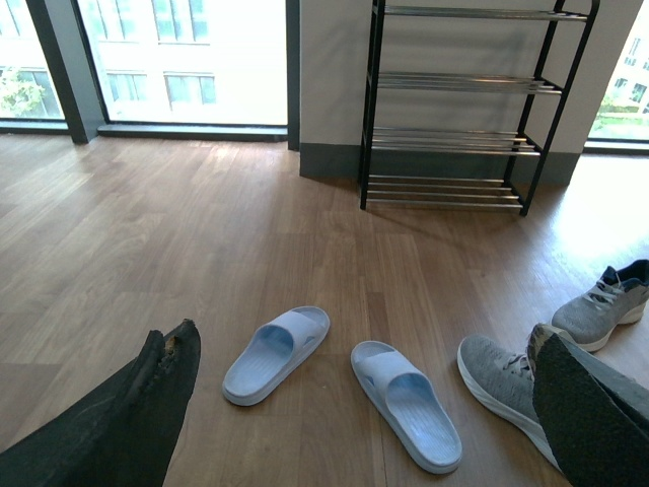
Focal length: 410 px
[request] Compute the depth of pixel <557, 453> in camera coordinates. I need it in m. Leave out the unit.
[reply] 0.087
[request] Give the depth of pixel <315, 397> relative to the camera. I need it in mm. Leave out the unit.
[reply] 658
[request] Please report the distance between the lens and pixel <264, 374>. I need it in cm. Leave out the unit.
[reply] 66.2
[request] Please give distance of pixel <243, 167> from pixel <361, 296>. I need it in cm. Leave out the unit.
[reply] 81.6
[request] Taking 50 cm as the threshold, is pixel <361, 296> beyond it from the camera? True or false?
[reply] true
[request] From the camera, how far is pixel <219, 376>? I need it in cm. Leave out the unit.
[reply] 68.7
